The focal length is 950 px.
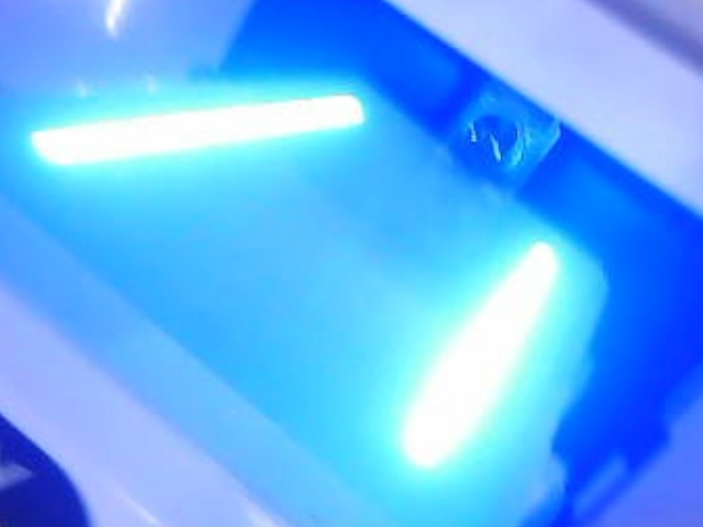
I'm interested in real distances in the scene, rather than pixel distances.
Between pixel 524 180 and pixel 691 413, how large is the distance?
1.018 ft

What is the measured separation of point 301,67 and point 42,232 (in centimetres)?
66.3

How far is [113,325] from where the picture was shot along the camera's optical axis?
0.217 metres

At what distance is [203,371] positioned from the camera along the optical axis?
0.725 feet

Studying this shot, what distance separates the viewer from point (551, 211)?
2.698 ft

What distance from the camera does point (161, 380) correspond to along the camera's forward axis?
0.693 ft

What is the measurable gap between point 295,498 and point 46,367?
0.059 m

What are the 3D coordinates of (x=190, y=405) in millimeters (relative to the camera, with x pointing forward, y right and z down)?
(210, -35, 31)

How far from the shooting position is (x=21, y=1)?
1172 mm

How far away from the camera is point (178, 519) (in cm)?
20.1

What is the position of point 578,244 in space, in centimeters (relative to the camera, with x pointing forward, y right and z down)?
(81.9, 19.9, -1.7)

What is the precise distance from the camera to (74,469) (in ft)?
0.680

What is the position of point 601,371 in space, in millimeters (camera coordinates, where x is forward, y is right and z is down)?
(850, 228, 99)

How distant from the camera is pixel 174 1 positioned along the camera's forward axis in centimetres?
107.1

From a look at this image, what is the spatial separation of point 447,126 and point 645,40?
0.658 m

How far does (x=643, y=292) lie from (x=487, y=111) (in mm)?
209

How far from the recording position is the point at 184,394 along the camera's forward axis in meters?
0.211
